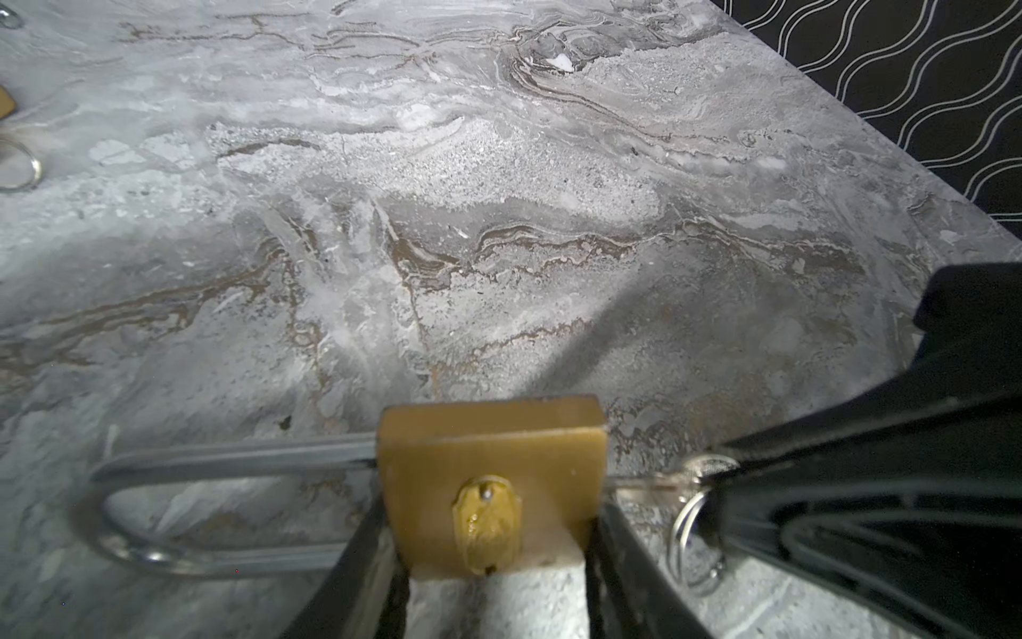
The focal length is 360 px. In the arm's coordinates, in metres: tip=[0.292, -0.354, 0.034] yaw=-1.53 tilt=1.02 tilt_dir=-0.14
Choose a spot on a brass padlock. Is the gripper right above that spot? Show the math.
Brass padlock: at (493, 470)
Where the gripper would land: (499, 505)
Gap right in the picture ≈ -0.010 m
Gap up in the picture ≈ 0.004 m
Picture right, in the arm's axes = (cos(yaw), sin(yaw)) = (cos(-1.53), sin(-1.53)) = (0.041, -0.999)
Picture up, in the arm's axes = (-sin(yaw), cos(yaw)) = (0.999, 0.041)
Move = gap right × picture right + gap up × picture up = -0.010 × (0.041, -0.999) + 0.004 × (0.999, 0.041) = (0.004, 0.010) m
Target = tip + move = (0.292, -0.354) + (0.004, 0.010) = (0.296, -0.344) m
Distance to move = √(0.004² + 0.010²) = 0.011 m
Lined up (within 0.02 m)? 0.011 < 0.02, so yes
